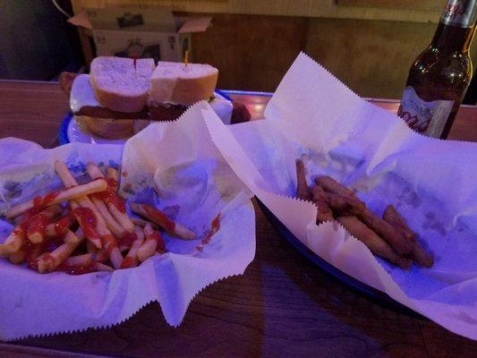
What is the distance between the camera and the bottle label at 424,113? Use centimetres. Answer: 62.7 centimetres
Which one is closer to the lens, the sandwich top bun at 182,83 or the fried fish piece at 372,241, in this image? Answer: The fried fish piece
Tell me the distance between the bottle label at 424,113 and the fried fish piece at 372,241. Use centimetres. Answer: 19.3 centimetres
